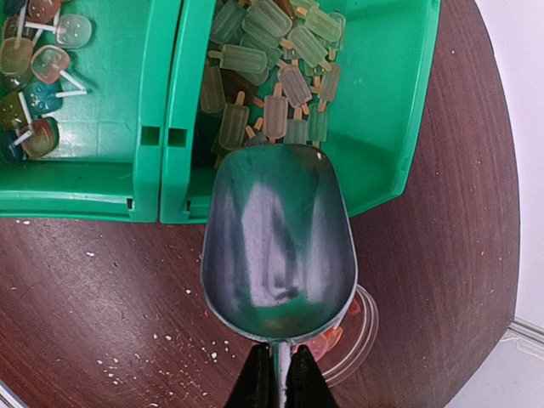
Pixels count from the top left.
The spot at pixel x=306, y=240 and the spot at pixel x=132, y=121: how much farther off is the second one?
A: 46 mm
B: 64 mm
A
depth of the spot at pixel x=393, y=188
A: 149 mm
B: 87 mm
A
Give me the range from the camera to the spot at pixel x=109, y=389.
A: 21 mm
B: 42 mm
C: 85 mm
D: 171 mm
D
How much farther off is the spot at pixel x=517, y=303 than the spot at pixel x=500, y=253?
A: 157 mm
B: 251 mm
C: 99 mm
C
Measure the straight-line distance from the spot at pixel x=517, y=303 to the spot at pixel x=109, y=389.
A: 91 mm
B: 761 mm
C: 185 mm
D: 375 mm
B
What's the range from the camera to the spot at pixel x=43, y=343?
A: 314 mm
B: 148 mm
B
